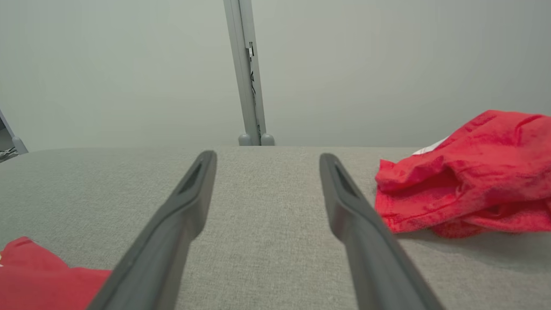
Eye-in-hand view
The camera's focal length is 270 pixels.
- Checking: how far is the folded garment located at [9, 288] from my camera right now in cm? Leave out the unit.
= 20.2
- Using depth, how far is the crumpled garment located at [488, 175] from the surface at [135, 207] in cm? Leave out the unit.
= 36.8
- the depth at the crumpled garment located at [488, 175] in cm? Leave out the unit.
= 20.4
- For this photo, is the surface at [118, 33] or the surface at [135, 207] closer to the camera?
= surface at [135, 207]
